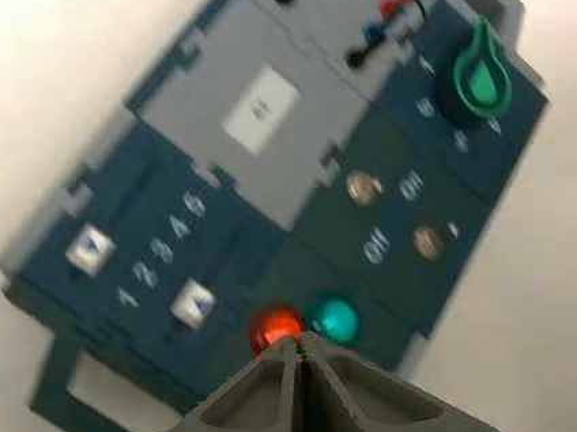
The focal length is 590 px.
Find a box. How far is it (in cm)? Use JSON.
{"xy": [135, 239], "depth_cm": 29.5}
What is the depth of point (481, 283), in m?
0.47
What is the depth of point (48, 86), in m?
0.36
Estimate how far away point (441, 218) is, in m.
0.36
